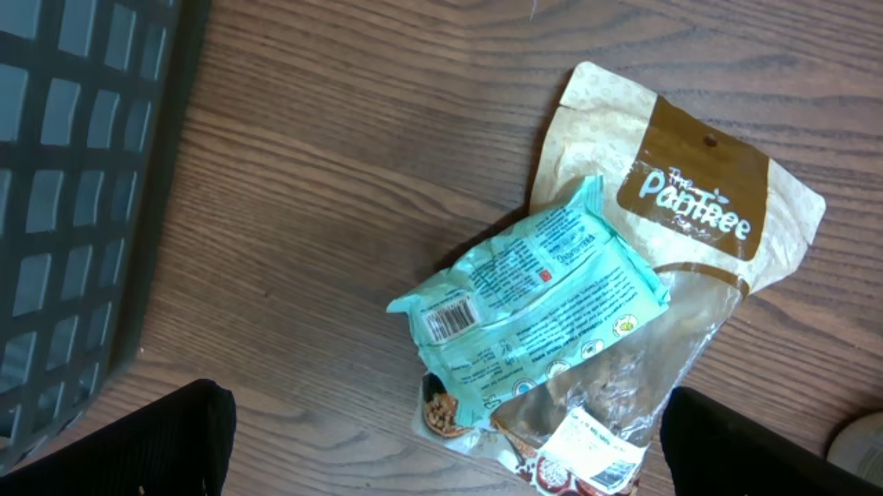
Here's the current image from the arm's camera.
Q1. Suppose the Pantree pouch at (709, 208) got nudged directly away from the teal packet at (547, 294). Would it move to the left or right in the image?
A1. right

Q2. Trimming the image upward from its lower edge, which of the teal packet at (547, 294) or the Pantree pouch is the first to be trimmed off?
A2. the teal packet

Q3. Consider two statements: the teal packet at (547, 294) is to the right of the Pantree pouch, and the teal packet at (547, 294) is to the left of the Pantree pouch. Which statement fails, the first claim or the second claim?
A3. the first claim

